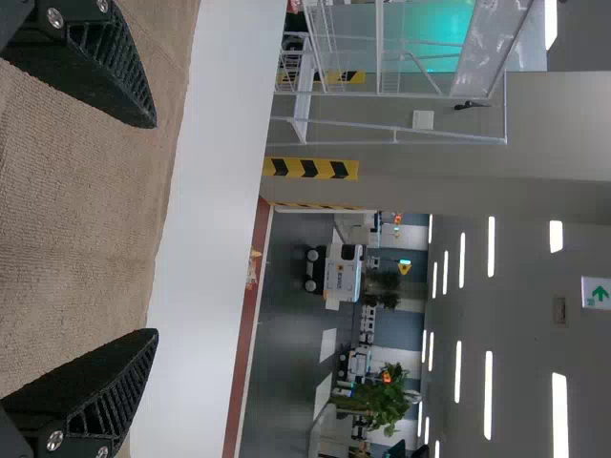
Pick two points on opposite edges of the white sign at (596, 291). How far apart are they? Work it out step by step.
Real size ≈ 21.2 cm
Edges: (596, 278), (596, 307)
Apparent size = 307 - 278 = 29 px
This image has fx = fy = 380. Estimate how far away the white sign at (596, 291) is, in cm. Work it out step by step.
Distance = focal length × real size / apparent size = 380 × 21.2 / 29 = 277.8 cm
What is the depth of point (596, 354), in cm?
297.4
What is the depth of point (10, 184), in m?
0.211
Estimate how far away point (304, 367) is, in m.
5.128
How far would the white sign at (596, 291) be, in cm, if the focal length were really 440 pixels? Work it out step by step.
Distance = focal length × real size / apparent size = 440 × 21.2 / 29 = 321.7 cm
